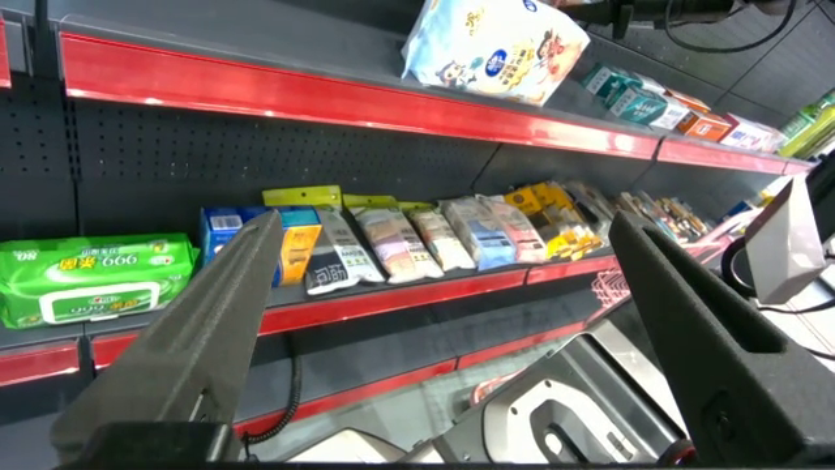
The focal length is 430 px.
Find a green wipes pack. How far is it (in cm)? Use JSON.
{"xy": [97, 278], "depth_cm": 52.7}
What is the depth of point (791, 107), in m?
1.656
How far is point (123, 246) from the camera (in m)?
0.558
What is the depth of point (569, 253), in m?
1.160
